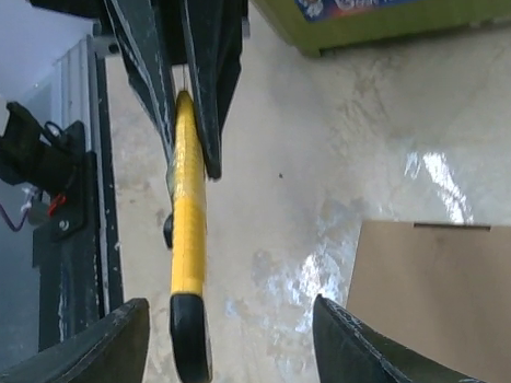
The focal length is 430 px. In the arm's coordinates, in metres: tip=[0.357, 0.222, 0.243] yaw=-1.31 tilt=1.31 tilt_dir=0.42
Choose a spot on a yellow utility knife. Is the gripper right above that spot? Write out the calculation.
Yellow utility knife: pixel (188, 335)
Where the gripper would land: (228, 306)
Offset right in the picture ≈ 0.004 m
Offset up in the picture ≈ -0.016 m
Picture right, in the arm's axes = (cos(yaw), sin(yaw)) = (cos(-1.31), sin(-1.31)) = (0.258, -0.966)
Picture up, in the arm's axes = (-sin(yaw), cos(yaw)) = (0.966, 0.258)
Move = offset right × picture right + offset up × picture up = 0.004 × (0.258, -0.966) + (-0.016) × (0.966, 0.258) = (-0.014, -0.008) m
Target = tip + move = (0.357, 0.222) + (-0.014, -0.008) = (0.343, 0.214) m
Distance to move = √((-0.014)² + (-0.008)²) = 0.016 m
Lined up (within 0.02 m)? 0.016 < 0.02, so yes
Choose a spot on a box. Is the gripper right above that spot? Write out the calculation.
Box: pixel (466, 297)
Where the gripper would land: (228, 306)
Offset right in the picture ≈ 0.067 m
Offset up in the picture ≈ 0.043 m
Picture right, in the arm's axes = (cos(yaw), sin(yaw)) = (cos(-1.31), sin(-1.31)) = (0.258, -0.966)
Picture up, in the arm's axes = (-sin(yaw), cos(yaw)) = (0.966, 0.258)
Move = offset right × picture right + offset up × picture up = 0.067 × (0.258, -0.966) + 0.043 × (0.966, 0.258) = (0.059, -0.054) m
Target = tip + move = (0.357, 0.222) + (0.059, -0.054) = (0.416, 0.168) m
Distance to move = √(0.059² + (-0.054)²) = 0.080 m
Lined up (within 0.02 m)? 0.080 ≥ 0.02, so no
